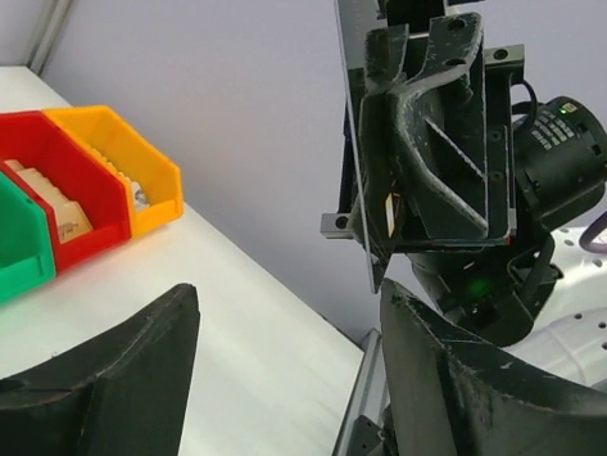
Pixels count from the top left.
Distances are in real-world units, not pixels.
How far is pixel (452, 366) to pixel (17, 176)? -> 486mm
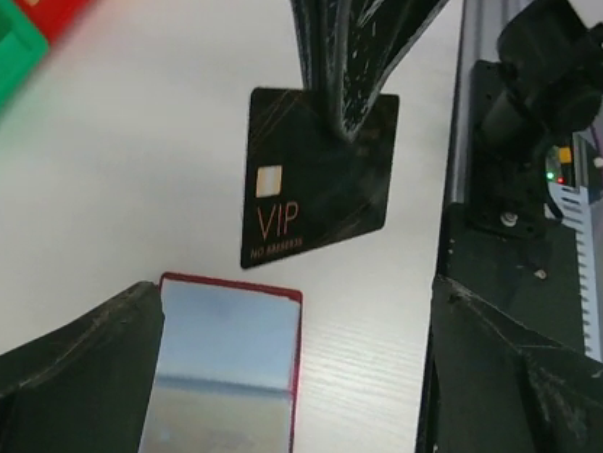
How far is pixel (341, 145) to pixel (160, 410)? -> 241mm
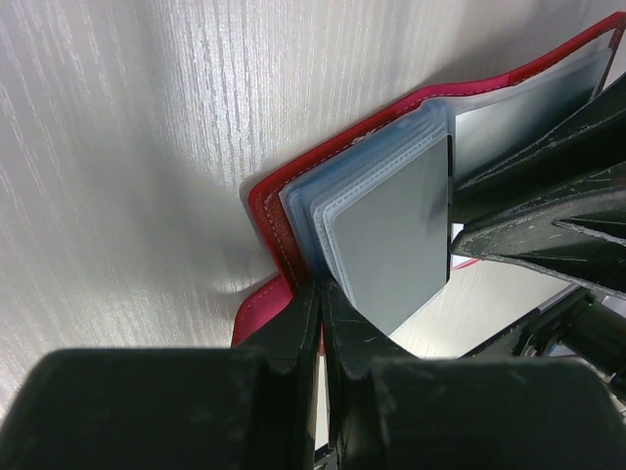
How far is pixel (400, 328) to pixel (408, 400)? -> 159mm
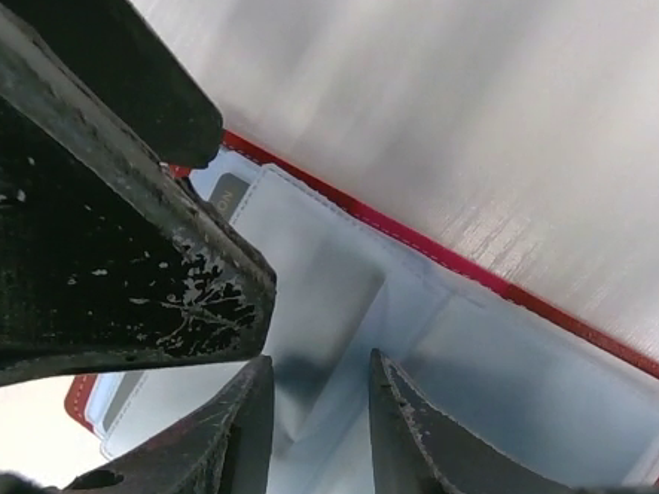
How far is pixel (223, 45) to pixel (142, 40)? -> 52mm
